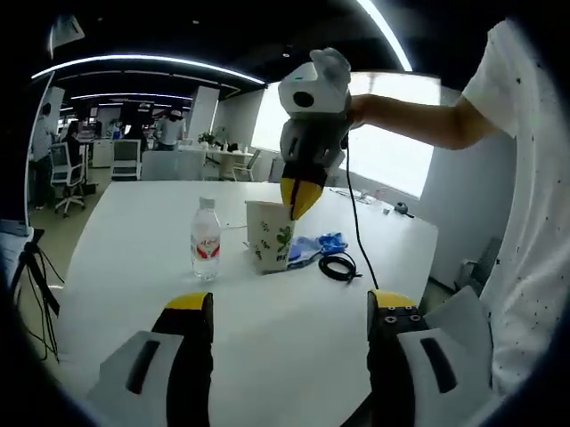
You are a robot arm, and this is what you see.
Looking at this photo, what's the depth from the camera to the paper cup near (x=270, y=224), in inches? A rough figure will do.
I'd estimate 8 in.
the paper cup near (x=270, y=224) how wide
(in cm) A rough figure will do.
Roughly 5 cm.
